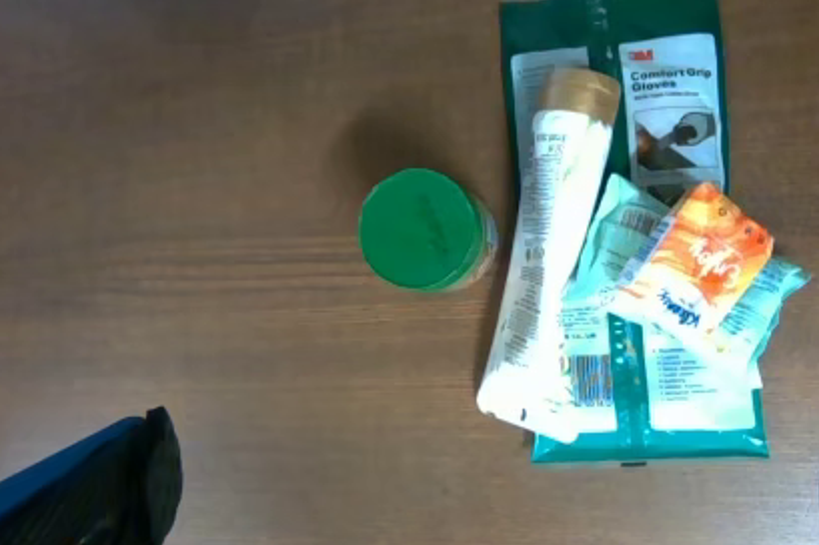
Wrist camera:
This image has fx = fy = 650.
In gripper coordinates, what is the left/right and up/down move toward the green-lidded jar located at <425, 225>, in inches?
Left 1.3 inches, down 3.0 inches
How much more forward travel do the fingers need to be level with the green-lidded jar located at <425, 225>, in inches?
9.7 inches
